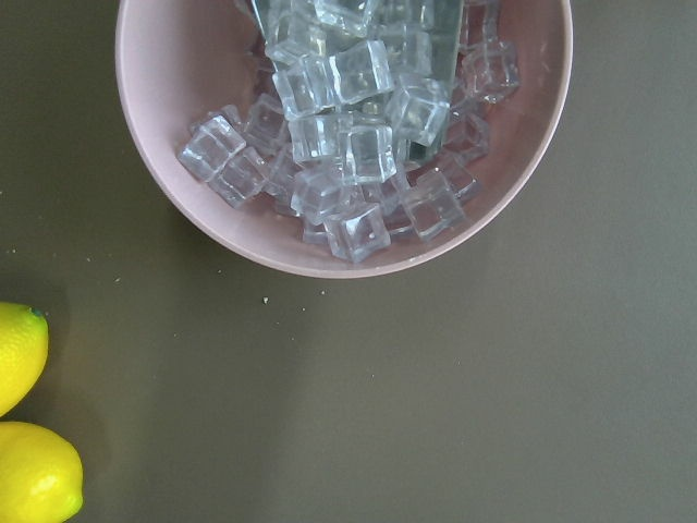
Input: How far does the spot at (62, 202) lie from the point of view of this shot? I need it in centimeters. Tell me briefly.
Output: The depth is 33.2 cm.
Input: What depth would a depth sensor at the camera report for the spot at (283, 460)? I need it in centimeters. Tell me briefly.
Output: About 33.4 cm.
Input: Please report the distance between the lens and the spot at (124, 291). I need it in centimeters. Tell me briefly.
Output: Around 33.3 cm.
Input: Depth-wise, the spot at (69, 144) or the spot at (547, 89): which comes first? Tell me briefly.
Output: The spot at (547, 89), it seems.
